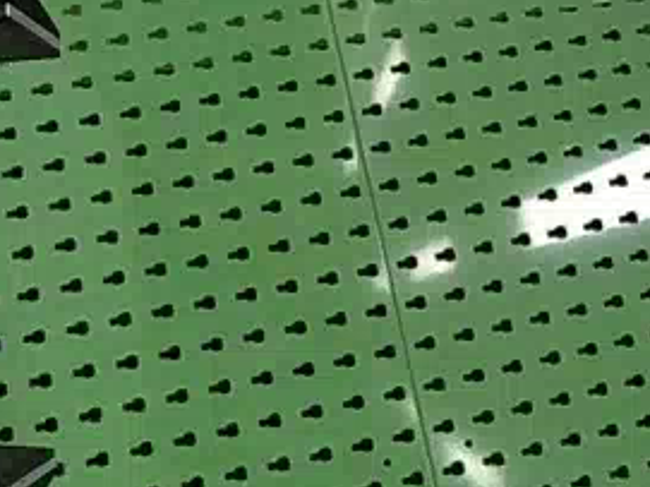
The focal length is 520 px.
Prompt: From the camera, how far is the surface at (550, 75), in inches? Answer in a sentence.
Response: Measured from the camera, the surface at (550, 75) is 26.3 inches away.

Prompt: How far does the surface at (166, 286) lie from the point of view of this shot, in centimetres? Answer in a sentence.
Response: Looking through the camera, the surface at (166, 286) is about 58.0 centimetres away.

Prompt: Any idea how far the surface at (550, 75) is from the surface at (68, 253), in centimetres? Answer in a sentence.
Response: The real-world distance between the surface at (550, 75) and the surface at (68, 253) is approximately 62.6 centimetres.

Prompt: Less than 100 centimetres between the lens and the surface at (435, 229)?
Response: Yes

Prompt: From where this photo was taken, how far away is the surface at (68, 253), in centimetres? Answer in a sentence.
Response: From the viewpoint of this photo, the surface at (68, 253) is 57.7 centimetres away.

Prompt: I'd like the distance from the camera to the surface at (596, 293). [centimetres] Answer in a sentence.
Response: The distance between the lens and the surface at (596, 293) is 62.2 centimetres.

